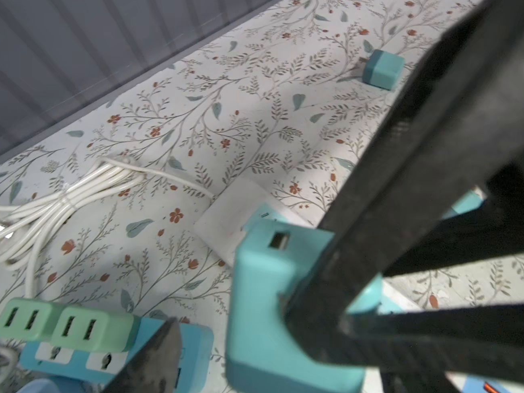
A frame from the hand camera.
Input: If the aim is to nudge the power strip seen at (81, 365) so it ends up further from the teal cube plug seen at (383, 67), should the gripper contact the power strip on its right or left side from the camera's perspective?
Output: Right.
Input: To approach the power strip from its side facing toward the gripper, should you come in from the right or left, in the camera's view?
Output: Right.
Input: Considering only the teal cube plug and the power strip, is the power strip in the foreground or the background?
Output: The foreground.
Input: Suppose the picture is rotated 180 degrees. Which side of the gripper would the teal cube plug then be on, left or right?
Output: Left.
